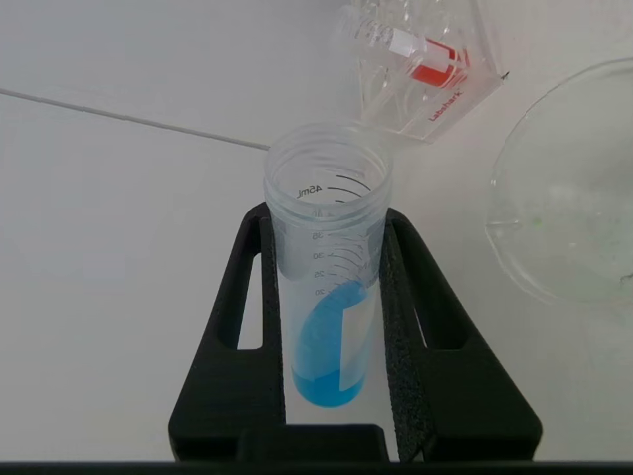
### Depth to the spot at (304, 20), please. (in cm) Answer in JSON.
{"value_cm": 54.9}

### Is the spot at (410, 74) less than 80 cm out from the lens? Answer in JSON.
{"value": true}

### Is the spot at (594, 311) located more distant from the camera compared to the spot at (215, 159)? Answer in JSON.
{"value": false}

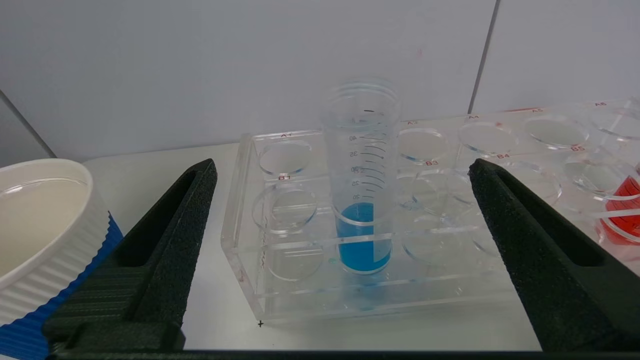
### Depth to the spot at (493, 17), please. (in cm) Answer in JSON.
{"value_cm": 25.3}

### Is the spot at (41, 115) less than 10 cm out from the lens? Answer in JSON.
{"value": false}

### Is the spot at (320, 312) located more distant from the camera compared to the spot at (542, 72)? Answer in JSON.
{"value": false}

